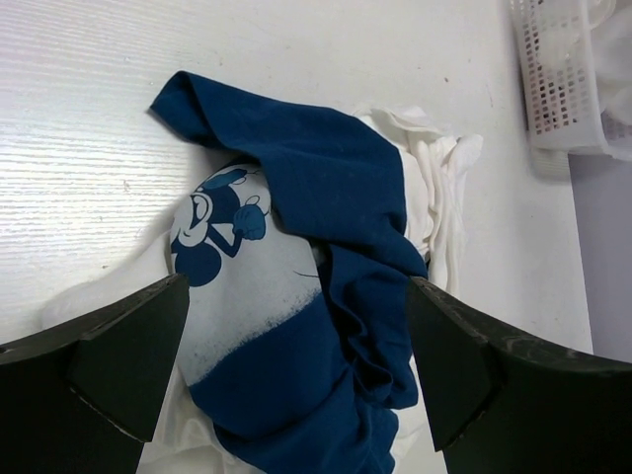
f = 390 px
If I'm looking through this camera, how far away is the basket at (563, 89), in centimetres? A rough figure will do. Answer "NOT_FOUND" if you can't see it.
55 centimetres

Taking depth into account, what's the distance between the point at (35, 406) and the point at (540, 447), in centimetres? A rough figure will do.
9 centimetres

